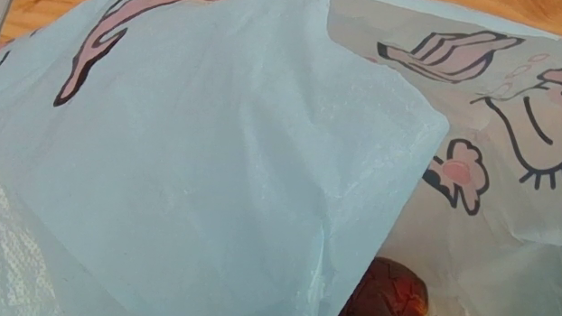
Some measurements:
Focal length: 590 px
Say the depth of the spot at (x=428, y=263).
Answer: 354 mm
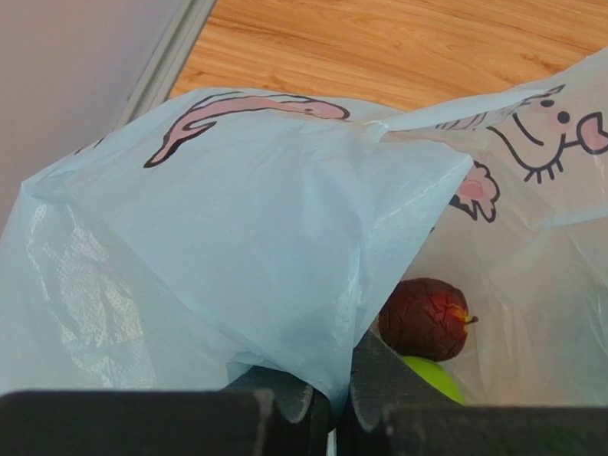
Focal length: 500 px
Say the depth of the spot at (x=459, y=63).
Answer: 528 mm
